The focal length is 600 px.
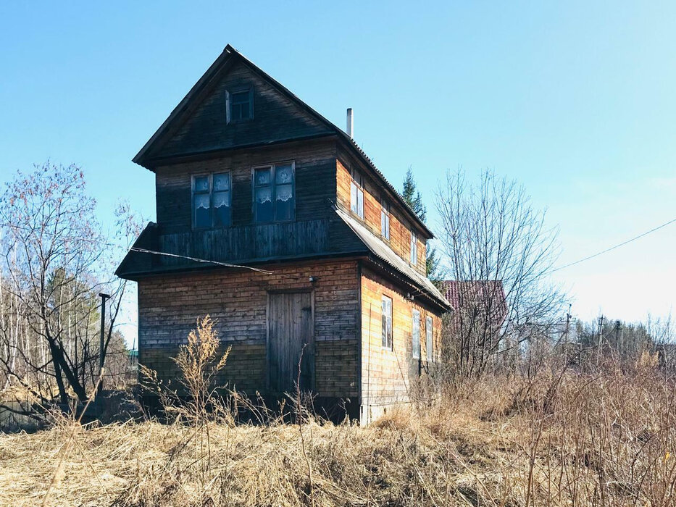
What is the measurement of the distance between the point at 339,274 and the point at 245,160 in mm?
4105

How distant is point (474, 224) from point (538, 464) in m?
16.8

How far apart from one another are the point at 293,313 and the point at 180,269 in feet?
10.4

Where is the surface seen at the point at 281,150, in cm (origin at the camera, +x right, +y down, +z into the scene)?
(-145, -265, 1545)

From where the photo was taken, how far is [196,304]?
15.5m

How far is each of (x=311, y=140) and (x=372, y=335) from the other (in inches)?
198

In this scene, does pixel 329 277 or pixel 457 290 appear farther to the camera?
pixel 457 290

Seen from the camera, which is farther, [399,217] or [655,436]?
[399,217]

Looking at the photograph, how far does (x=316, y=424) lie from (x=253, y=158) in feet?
24.0

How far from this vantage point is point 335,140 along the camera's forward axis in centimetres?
1482

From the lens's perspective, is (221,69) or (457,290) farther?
(457,290)

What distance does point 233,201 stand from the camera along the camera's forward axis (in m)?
15.7

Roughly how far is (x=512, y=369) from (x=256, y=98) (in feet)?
30.9

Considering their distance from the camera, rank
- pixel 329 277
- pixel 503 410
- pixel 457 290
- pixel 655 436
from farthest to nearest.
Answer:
pixel 457 290 → pixel 329 277 → pixel 503 410 → pixel 655 436

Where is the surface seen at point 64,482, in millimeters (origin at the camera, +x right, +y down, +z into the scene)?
(-3208, 2686, 7055)

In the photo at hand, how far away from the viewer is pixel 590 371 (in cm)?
813

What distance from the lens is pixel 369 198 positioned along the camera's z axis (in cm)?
1791

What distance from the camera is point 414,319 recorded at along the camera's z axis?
1975 cm

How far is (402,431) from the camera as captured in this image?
9867 millimetres

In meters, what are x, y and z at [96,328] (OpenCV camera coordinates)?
(-19.73, 6.13, 49.25)

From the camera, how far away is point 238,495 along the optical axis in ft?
21.2

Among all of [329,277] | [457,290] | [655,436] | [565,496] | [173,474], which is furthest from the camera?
[457,290]

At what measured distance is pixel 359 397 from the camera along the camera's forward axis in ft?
44.8
